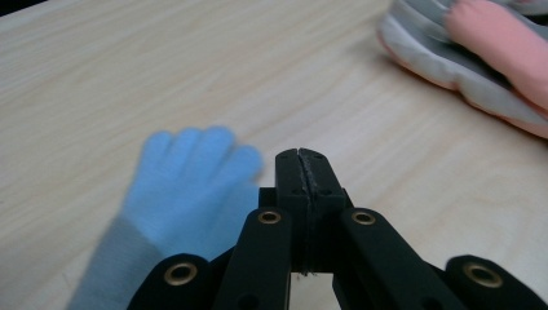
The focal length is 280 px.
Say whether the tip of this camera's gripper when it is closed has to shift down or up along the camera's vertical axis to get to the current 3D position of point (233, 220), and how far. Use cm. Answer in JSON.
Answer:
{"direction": "down", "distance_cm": 2.9}

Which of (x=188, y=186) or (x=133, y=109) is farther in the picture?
(x=133, y=109)

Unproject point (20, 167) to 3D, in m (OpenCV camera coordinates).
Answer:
(-0.155, 0.008, 0.170)

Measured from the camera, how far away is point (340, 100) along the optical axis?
0.199 metres

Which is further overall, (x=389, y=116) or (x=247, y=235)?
(x=389, y=116)

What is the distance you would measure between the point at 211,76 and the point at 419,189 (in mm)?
160

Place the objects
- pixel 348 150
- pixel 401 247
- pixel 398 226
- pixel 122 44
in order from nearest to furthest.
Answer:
1. pixel 401 247
2. pixel 398 226
3. pixel 348 150
4. pixel 122 44

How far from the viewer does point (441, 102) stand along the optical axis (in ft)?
0.656

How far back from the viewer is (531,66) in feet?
0.523

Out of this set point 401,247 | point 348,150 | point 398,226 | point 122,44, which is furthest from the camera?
point 122,44

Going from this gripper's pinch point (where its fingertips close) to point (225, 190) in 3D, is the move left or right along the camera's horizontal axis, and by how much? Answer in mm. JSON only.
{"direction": "left", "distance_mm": 38}

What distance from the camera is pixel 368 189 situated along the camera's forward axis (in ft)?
0.544

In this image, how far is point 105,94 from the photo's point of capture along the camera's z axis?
19.8 centimetres

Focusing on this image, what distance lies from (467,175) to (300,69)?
0.436 ft

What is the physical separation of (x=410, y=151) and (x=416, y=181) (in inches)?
0.82

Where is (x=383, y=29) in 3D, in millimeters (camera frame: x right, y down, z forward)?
(78, -89, 197)

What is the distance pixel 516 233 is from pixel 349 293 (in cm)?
14.6

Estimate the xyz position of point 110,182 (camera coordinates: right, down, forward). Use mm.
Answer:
(-97, 17, 166)

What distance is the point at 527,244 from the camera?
0.495 ft

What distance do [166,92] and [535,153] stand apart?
25.2cm

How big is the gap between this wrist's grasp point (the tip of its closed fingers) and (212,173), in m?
0.072

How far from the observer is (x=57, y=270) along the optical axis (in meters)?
0.142

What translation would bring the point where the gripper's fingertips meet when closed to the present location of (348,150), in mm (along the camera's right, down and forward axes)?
(38, -9, 66)

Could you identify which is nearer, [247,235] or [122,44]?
[247,235]

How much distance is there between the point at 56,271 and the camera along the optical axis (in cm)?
14.1

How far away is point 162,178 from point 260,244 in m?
0.122

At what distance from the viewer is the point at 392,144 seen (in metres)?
0.182
